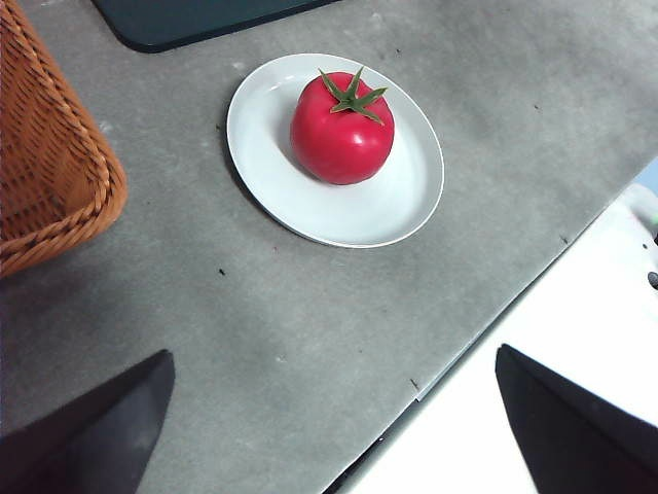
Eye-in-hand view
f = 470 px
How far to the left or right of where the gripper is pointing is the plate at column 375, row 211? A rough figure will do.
3 cm to the right
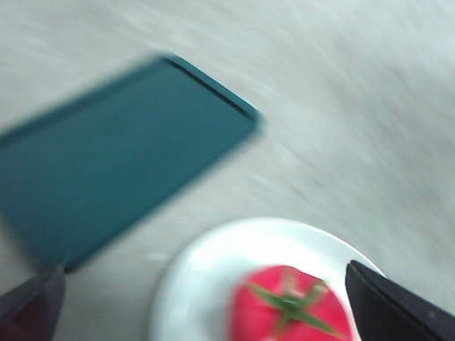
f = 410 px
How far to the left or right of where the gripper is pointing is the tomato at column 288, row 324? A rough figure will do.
5 cm to the right
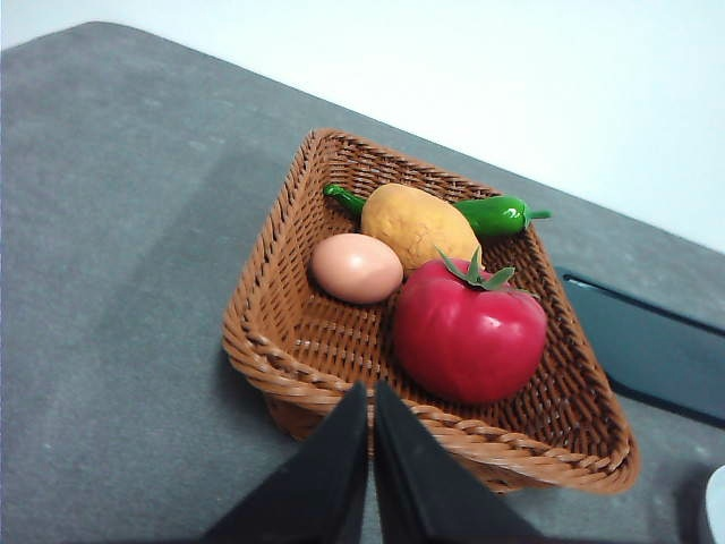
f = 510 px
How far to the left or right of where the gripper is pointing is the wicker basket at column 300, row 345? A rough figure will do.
4 cm to the left
